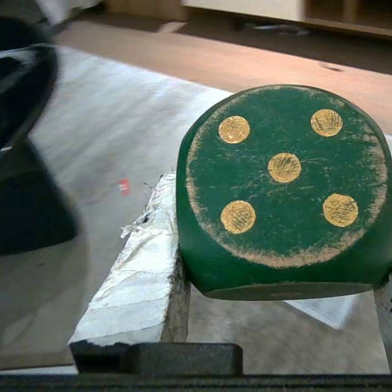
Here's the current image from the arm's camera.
Q: Can you tell if the spot at (71, 245) is more than 2 m away from the camera?
A: No
Q: Nearer to camera: the spot at (179, 28), or the spot at (95, 161)? Reply in plain English.
A: The spot at (95, 161).
Q: Looking at this photo, would you say the spot at (52, 329) is nearer to the camera than the spot at (104, 108)?
A: Yes
Q: Distance of the spot at (114, 249) from the lens? Measure in m. Reply in plain English.
A: I'd estimate 0.928 m.
Q: I'd like the distance from the camera to the spot at (116, 163). Measure in m. Reply in plain English.
A: Estimated at 1.151 m.
